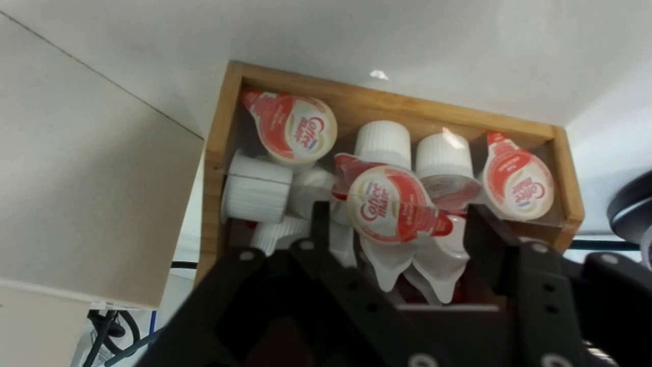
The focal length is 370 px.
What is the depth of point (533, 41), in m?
0.145
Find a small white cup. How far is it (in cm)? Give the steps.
Position in the image: (259, 180)
Edges: (224, 187), (286, 203)
Apparent size = √((286 − 224)² + (203 − 187)²) = 64 px
Physical size ≈ 2.9 cm
Depth = focal length × physical size ÷ apparent size = 370 × 2.9 ÷ 64 = 16.8 cm
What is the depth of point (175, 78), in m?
0.183
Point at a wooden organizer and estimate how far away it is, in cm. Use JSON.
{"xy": [360, 105], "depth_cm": 17.6}
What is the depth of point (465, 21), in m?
0.139
